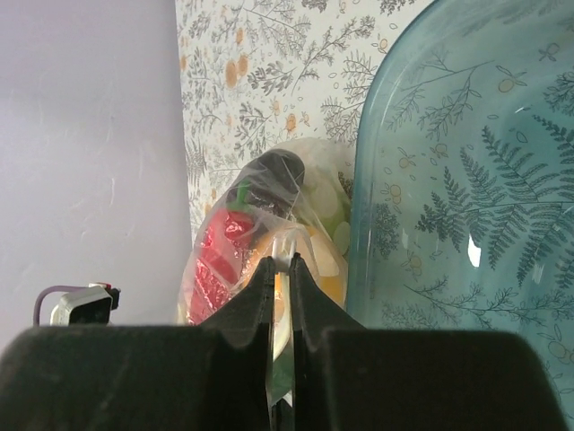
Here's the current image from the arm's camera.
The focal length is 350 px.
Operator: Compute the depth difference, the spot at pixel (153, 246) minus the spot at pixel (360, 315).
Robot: around 0.434 meters
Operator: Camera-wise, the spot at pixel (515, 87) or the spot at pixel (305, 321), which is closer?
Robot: the spot at pixel (305, 321)
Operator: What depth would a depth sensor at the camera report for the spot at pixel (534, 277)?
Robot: around 0.211 meters
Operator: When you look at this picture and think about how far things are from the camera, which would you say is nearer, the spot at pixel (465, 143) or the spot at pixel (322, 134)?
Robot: the spot at pixel (465, 143)
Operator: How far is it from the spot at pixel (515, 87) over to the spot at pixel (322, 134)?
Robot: around 0.183 meters
